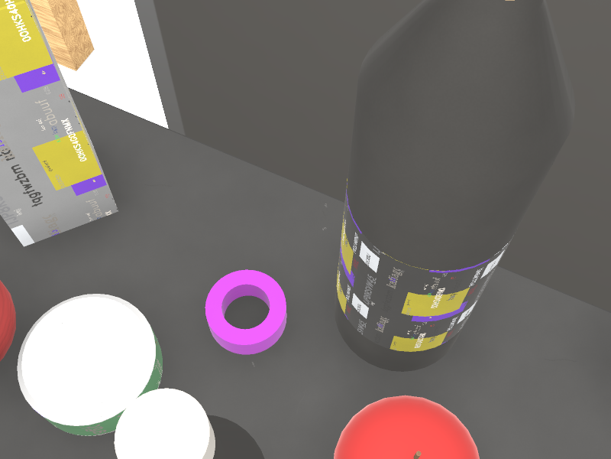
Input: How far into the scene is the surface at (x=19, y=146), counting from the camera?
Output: approx. 432 mm
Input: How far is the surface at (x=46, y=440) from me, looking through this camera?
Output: approx. 452 mm
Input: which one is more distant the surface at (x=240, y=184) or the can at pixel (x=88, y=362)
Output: the surface at (x=240, y=184)
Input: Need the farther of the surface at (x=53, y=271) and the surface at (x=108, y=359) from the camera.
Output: the surface at (x=53, y=271)
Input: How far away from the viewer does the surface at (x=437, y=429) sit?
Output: approx. 384 mm
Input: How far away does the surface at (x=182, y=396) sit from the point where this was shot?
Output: approx. 233 mm
